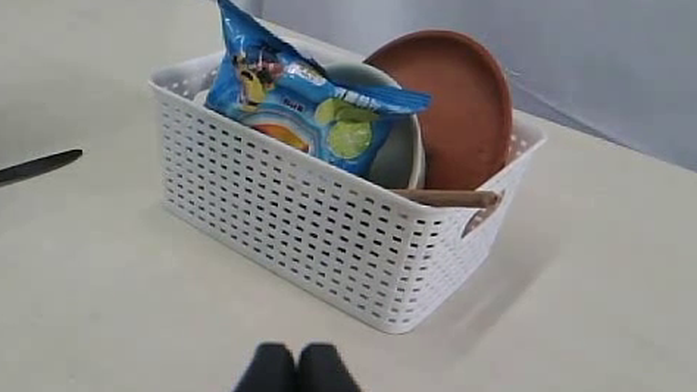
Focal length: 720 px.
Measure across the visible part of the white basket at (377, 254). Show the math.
Actual size ≈ 21.3 cm
Opposite edges: (164, 161), (494, 236)
Size in pixels = √((494 - 164)² + (236 - 161)²) = 338 px
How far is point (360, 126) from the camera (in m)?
0.392
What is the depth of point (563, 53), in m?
0.902
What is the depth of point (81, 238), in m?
0.460
